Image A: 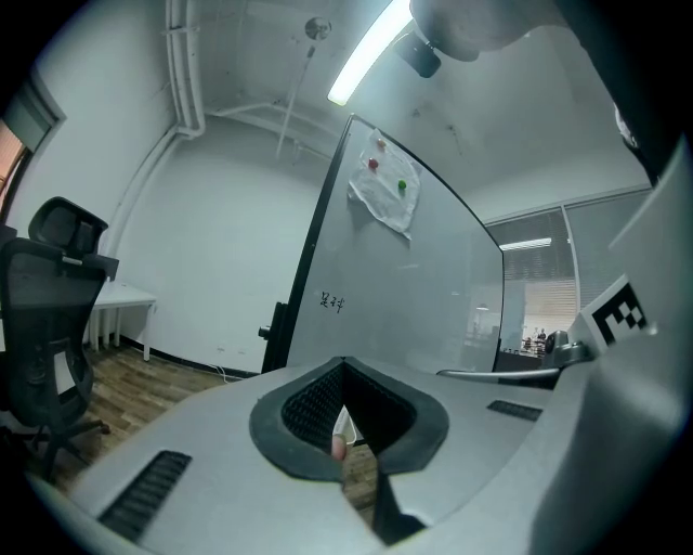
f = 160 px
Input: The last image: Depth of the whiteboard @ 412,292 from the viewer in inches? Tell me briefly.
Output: 15.5 inches or so.
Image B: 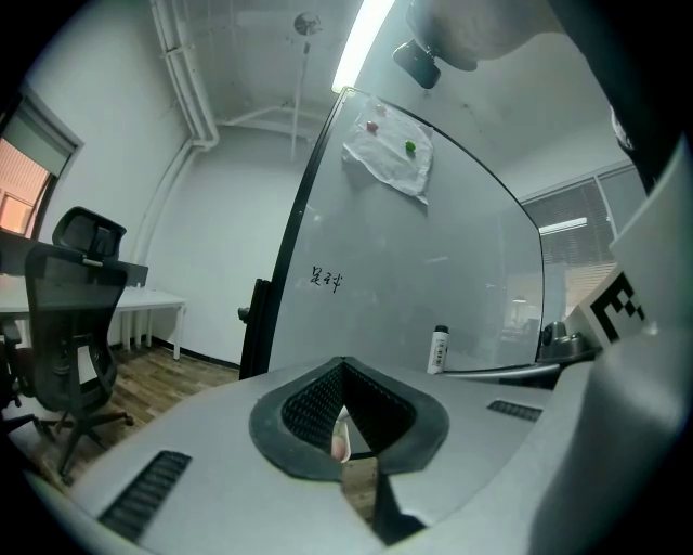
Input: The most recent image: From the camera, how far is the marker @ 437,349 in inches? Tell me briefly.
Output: Approximately 5.2 inches.
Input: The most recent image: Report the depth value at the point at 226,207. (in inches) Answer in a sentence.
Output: The camera is 68.5 inches from the point at 226,207.
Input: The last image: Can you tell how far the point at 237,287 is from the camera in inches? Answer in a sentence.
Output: It's 68.7 inches away.
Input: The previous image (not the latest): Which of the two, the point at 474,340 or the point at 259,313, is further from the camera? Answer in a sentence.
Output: It would be the point at 259,313.
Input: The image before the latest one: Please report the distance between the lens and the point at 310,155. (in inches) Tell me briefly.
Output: 87.3 inches.
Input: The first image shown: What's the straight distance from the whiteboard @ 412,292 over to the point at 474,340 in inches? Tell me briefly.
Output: Roughly 19.3 inches.
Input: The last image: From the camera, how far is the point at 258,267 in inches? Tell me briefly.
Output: 72.1 inches or so.
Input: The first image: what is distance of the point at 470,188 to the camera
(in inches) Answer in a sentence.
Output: The point at 470,188 sits about 70.2 inches away.
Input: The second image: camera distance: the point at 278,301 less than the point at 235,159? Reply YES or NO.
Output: YES
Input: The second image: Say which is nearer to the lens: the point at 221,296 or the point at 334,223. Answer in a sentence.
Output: The nearer one is the point at 334,223.
